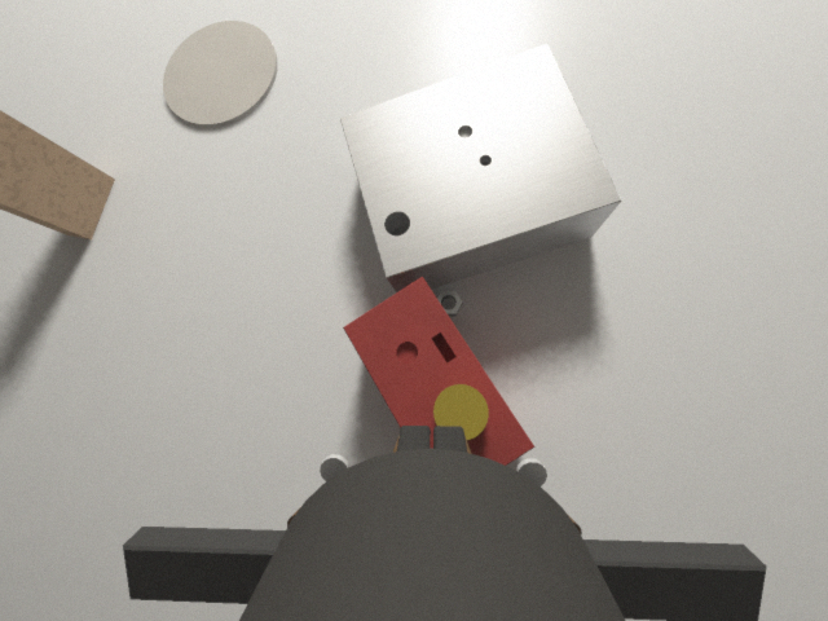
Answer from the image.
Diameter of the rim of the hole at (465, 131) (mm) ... 9 millimeters
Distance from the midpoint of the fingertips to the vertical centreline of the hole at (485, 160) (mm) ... 153 millimeters
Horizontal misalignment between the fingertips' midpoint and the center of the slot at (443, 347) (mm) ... 40 millimeters
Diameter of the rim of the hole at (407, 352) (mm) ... 12 millimeters
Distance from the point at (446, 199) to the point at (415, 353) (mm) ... 92 millimeters
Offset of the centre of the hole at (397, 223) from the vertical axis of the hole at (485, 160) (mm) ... 65 millimeters
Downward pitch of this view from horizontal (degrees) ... 76°
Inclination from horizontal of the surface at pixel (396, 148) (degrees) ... 0°
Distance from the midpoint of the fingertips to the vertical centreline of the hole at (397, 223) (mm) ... 117 millimeters
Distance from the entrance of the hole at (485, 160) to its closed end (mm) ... 7 millimeters
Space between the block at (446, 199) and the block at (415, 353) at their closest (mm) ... 6 millimeters
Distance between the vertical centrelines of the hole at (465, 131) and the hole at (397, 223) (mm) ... 71 millimeters
